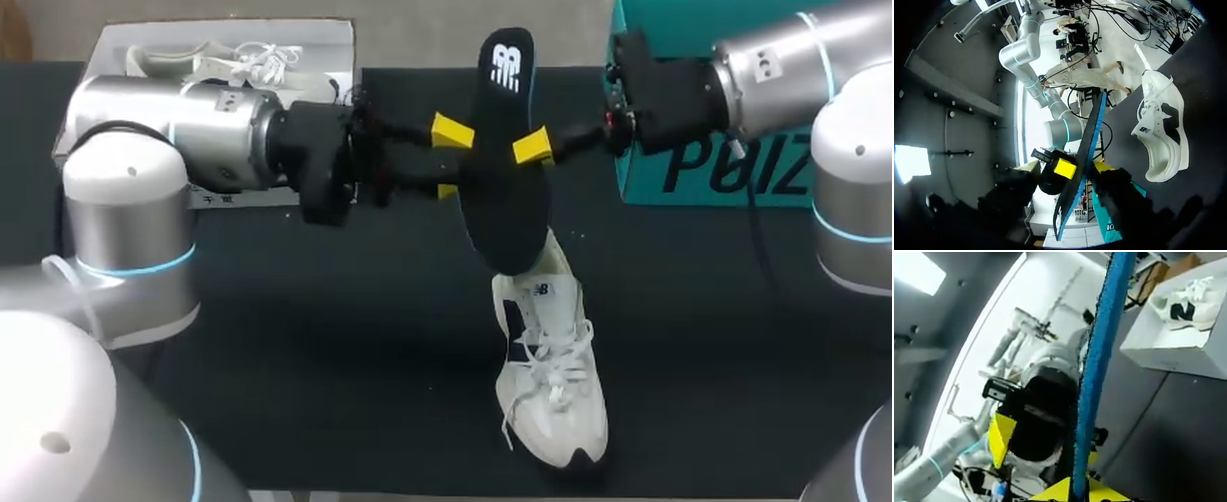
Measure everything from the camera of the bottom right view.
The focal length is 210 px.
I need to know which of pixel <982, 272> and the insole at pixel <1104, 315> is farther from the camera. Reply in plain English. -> Of pixel <982, 272> and the insole at pixel <1104, 315>, the camera is farther from pixel <982, 272>.
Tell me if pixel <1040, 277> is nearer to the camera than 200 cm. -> No
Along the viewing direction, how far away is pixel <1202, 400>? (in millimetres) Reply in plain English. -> The estimated depth of pixel <1202, 400> from the camera is 371 mm.
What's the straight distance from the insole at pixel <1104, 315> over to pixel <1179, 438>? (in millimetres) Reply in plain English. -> A straight line from the insole at pixel <1104, 315> to pixel <1179, 438> would be 411 mm long.
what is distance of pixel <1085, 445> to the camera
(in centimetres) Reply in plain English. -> Along the camera's viewing axis, pixel <1085, 445> is 8.1 cm out.
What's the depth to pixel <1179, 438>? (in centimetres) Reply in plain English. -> Pixel <1179, 438> sits 37.8 cm from the camera.
